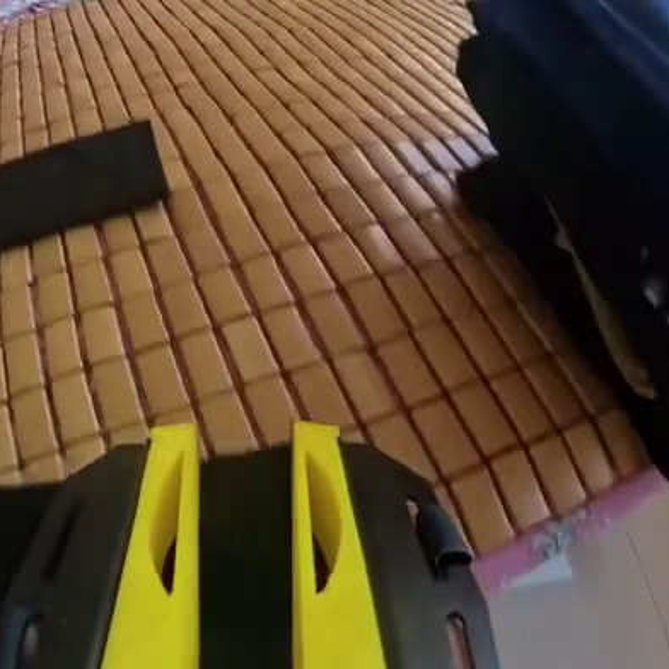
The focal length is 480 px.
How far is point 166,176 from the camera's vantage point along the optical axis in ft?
0.965

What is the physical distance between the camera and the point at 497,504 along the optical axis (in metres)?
0.196

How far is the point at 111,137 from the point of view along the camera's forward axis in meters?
0.311

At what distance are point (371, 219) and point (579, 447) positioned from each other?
0.167 metres

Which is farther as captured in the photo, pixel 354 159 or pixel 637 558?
pixel 637 558

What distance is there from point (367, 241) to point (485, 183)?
9.3cm

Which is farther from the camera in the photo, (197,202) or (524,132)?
(197,202)

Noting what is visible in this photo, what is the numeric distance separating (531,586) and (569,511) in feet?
1.801

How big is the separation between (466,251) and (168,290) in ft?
0.553

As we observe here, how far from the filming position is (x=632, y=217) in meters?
0.162

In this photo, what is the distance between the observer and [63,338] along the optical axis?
0.218 metres

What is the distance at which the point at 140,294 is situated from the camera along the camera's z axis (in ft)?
0.785

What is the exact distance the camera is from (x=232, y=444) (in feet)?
0.647

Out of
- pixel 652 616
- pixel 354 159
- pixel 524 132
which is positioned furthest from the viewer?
pixel 652 616

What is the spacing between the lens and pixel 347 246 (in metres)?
0.268

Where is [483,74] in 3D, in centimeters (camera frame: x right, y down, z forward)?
(7.8, -13.1, 22.3)

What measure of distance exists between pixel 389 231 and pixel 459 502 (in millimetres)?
156

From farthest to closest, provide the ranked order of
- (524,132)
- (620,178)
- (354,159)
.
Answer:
(354,159), (524,132), (620,178)

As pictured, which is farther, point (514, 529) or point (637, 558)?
point (637, 558)

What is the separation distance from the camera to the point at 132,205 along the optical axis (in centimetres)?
27.5

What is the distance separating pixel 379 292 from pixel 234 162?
0.448ft

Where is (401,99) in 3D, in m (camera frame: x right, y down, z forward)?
(0.059, -0.191, 0.375)

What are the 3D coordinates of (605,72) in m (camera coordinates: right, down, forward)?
(0.109, -0.105, 0.164)
